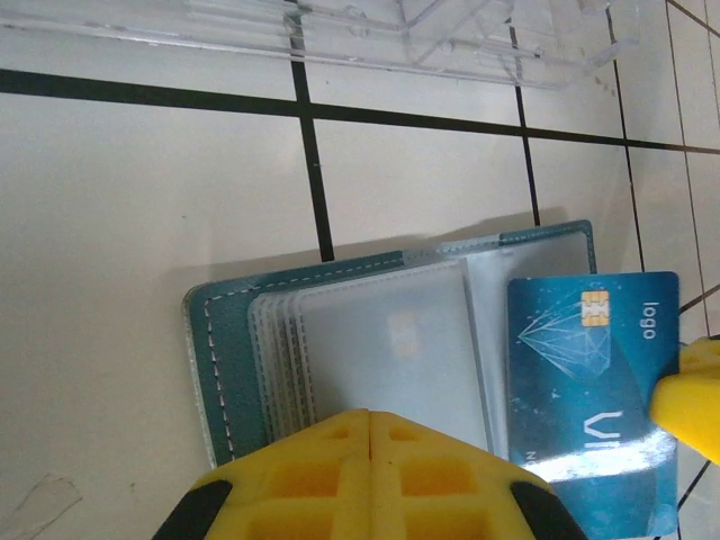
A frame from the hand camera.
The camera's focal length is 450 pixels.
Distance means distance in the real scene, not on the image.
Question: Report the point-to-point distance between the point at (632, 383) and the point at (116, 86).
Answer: About 0.158 meters.

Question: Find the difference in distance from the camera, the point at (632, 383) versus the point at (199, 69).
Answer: About 0.045 meters.

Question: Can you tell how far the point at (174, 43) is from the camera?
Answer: About 0.089 meters.

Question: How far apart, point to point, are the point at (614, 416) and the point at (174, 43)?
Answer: About 0.156 meters.

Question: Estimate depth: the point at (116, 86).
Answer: About 0.082 meters.

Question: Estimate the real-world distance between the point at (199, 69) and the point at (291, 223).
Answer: About 0.037 meters.

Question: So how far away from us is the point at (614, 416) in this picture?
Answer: About 0.138 meters.

